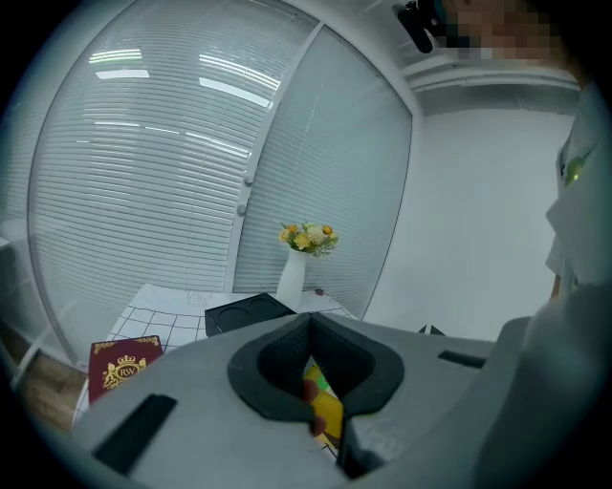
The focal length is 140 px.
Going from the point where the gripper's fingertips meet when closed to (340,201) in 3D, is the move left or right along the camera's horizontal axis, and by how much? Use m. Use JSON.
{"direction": "right", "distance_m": 0.168}

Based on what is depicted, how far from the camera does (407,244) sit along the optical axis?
3.248ft

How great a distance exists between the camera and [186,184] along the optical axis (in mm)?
375

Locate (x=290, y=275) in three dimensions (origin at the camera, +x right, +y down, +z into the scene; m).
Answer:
(-0.059, 0.113, 0.494)

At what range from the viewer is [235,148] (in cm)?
42.4

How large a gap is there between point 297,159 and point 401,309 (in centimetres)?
122.6

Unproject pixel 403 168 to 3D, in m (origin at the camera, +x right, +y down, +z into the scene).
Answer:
(0.780, -0.611, 0.970)

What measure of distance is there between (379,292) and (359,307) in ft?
0.70

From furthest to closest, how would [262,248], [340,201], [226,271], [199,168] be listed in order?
[340,201] > [262,248] > [226,271] > [199,168]

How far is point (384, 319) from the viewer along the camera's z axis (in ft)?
3.38

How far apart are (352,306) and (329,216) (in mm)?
737

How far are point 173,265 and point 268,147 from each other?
562 mm

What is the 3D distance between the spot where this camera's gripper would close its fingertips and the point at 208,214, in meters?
0.50

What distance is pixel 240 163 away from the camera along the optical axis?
448mm

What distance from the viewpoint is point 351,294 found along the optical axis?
0.98 meters

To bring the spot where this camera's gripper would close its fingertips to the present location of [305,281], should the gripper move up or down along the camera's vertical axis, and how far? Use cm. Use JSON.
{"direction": "down", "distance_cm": 14.4}

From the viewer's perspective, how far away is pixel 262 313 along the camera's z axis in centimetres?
35.2

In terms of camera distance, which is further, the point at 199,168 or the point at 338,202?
the point at 338,202

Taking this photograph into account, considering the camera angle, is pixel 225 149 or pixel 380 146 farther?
pixel 380 146

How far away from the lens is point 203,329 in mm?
305

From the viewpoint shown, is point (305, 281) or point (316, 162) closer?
point (316, 162)

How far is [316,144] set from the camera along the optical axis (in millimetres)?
574

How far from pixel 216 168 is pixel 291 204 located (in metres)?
0.32

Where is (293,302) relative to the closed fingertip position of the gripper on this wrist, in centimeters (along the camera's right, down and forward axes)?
(-5.9, 16.5, 39.9)

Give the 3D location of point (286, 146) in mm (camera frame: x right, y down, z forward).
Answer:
(-83, -392, 516)

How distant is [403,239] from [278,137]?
1.09 m

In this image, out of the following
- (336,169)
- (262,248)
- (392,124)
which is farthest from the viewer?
(392,124)
